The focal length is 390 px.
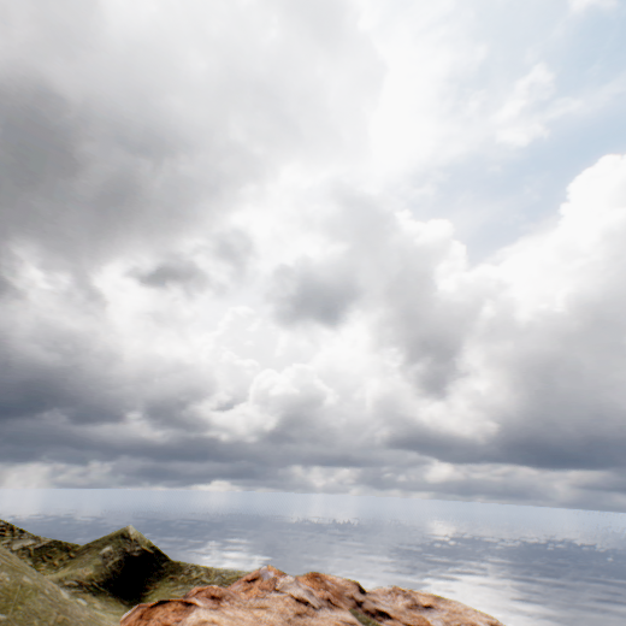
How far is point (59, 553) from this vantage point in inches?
1335

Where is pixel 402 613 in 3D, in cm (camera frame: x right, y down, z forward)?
(784, 2736, 3395)

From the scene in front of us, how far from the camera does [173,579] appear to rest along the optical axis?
103ft

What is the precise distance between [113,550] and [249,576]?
1307 centimetres

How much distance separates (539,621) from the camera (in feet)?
231

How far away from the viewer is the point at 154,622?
19381 mm

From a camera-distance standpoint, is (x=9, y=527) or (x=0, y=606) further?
(x=9, y=527)

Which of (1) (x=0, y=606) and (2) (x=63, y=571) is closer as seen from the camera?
(1) (x=0, y=606)

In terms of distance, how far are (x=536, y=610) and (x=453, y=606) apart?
55455mm

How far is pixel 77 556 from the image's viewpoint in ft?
108

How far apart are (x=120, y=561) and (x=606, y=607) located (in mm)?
99532

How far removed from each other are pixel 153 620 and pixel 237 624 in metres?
4.64

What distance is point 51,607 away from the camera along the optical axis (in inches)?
621

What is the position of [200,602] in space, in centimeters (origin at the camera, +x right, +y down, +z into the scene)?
(-687, 1748, 2161)

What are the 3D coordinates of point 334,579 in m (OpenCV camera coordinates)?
(1.65, 24.02, 33.24)

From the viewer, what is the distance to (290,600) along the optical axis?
2506 cm

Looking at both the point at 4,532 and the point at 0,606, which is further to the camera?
the point at 4,532

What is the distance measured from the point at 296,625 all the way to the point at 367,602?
13005mm

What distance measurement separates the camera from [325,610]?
27.3m

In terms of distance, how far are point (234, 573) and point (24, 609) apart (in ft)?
69.7

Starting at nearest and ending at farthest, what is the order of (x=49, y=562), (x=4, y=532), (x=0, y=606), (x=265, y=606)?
(x=0, y=606), (x=265, y=606), (x=49, y=562), (x=4, y=532)

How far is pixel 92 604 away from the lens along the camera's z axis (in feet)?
85.3

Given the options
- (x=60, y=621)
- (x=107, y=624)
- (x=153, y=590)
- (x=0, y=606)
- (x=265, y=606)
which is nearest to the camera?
(x=0, y=606)
